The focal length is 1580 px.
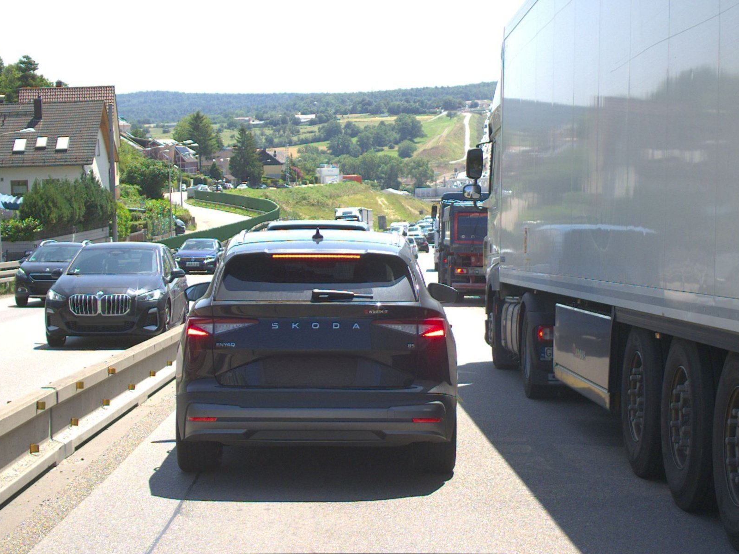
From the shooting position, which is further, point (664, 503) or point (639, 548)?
point (664, 503)

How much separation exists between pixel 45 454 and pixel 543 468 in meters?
3.38

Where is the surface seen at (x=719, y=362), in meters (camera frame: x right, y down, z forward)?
(1.86, 0.45, 8.40)

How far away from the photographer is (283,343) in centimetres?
934

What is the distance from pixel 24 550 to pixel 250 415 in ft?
6.10

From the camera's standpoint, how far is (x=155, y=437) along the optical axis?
12.5m

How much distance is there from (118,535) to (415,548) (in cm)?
158

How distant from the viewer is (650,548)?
317 inches

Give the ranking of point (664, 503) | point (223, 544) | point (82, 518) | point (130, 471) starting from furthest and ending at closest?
point (130, 471)
point (664, 503)
point (82, 518)
point (223, 544)

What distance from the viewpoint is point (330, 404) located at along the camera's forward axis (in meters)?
9.32

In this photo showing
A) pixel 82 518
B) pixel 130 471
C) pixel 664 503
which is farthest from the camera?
pixel 130 471

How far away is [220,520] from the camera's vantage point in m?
8.91

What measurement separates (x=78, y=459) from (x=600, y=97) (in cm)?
465

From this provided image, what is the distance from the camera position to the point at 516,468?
10806mm

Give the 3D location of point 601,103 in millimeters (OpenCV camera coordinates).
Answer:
(1743, -1296, 11900)

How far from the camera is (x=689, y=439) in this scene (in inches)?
364

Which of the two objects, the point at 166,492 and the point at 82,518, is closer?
the point at 82,518

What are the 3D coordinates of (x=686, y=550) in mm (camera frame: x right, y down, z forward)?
(1601, 1373, 8021)

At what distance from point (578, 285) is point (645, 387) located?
96.4 inches

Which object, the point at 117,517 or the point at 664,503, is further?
the point at 664,503

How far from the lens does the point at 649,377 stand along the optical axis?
10.4 metres

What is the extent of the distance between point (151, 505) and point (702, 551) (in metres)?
3.21

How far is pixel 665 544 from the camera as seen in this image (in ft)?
26.7
